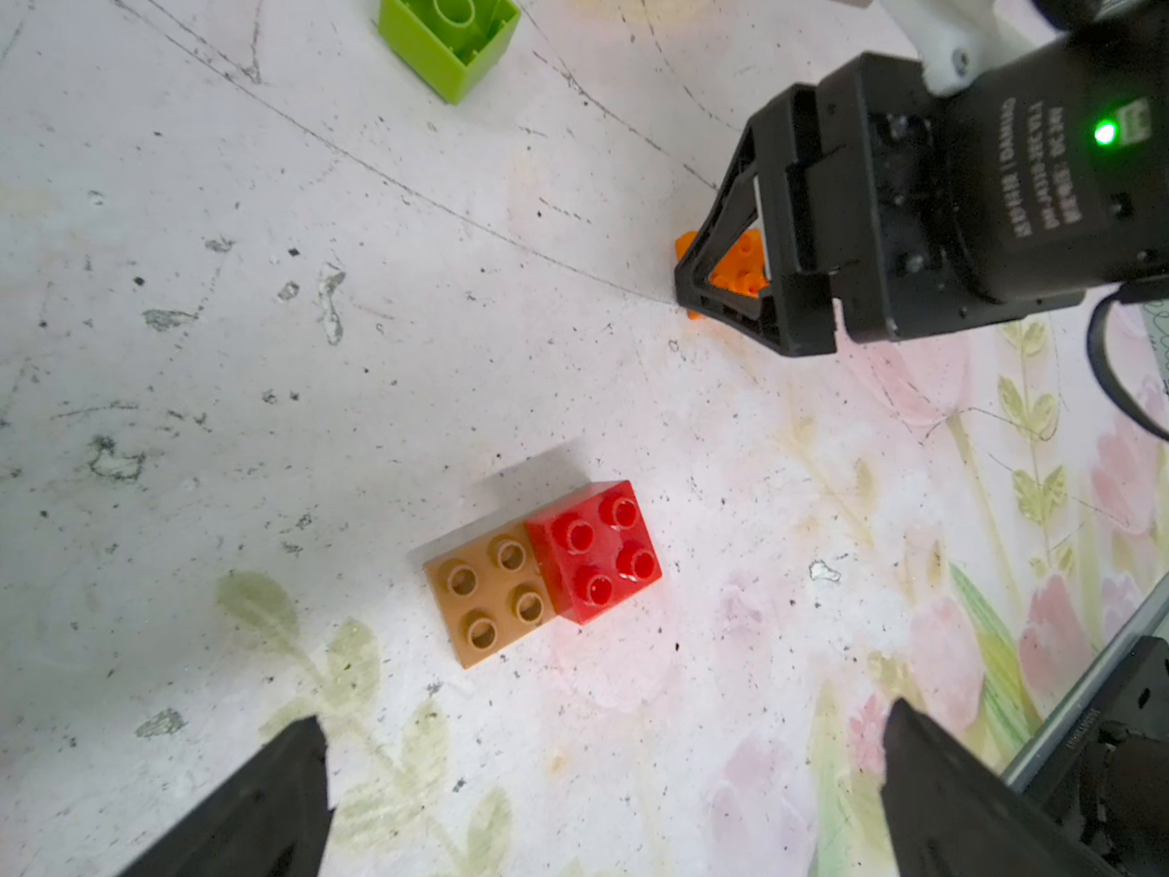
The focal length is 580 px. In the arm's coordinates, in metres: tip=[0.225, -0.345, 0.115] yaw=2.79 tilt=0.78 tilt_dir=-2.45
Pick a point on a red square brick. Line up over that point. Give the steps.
Red square brick: at (596, 548)
Where the gripper would land: (472, 655)
Offset right in the picture ≈ 0.032 m
Offset up in the picture ≈ 0.030 m
Picture right, in the arm's axes = (cos(yaw), sin(yaw)) = (cos(2.79), sin(2.79)) = (-0.939, 0.344)
Picture up, in the arm's axes = (-sin(yaw), cos(yaw)) = (-0.344, -0.939)
Move = offset right · picture right + offset up · picture up = 0.032 · (-0.939, 0.344) + 0.030 · (-0.344, -0.939) = (-0.040, -0.017) m
New position = tip + move = (0.225, -0.345) + (-0.040, -0.017) = (0.185, -0.362) m
Distance to move = √((-0.040)² + (-0.017)²) = 0.043 m
Lined up before moving (within 0.02 m)? 0.043 ≥ 0.02, so no
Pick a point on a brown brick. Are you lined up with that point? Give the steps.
Brown brick: at (493, 606)
Where the gripper would land: (472, 655)
Offset right in the picture ≈ 0.006 m
Offset up in the picture ≈ 0.013 m
Picture right, in the arm's axes = (cos(yaw), sin(yaw)) = (cos(2.79), sin(2.79)) = (-0.939, 0.344)
Picture up, in the arm's axes = (-sin(yaw), cos(yaw)) = (-0.344, -0.939)
Move = offset right · picture right + offset up · picture up = 0.006 · (-0.939, 0.344) + 0.013 · (-0.344, -0.939) = (-0.010, -0.010) m
New position = tip + move = (0.225, -0.345) + (-0.010, -0.010) = (0.215, -0.355) m
Distance to move = √((-0.010)² + (-0.010)²) = 0.014 m
Lined up (within 0.02 m)? 0.014 < 0.02, so yes
